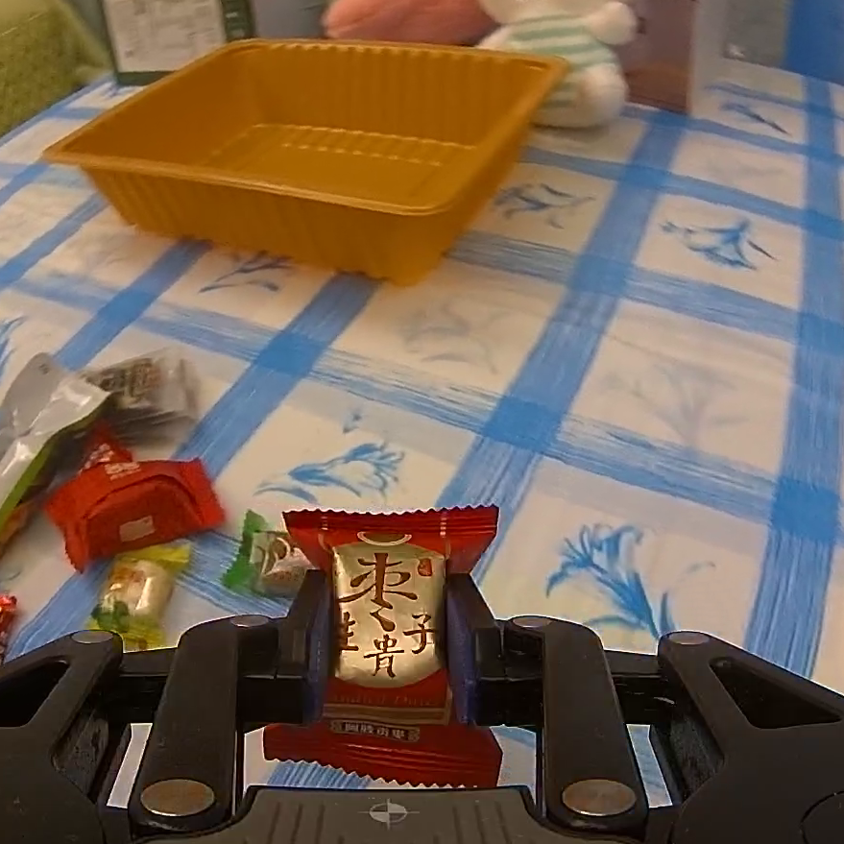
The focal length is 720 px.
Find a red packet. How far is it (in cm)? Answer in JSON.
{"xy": [139, 509], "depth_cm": 25.5}
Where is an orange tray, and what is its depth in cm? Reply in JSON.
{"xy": [292, 204], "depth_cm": 33.4}
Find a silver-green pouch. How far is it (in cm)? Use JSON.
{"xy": [35, 446], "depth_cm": 27.1}
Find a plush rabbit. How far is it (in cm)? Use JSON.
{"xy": [563, 5], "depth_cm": 41.0}
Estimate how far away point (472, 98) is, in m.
0.439
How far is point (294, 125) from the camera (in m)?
0.513
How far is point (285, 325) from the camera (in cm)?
35.4
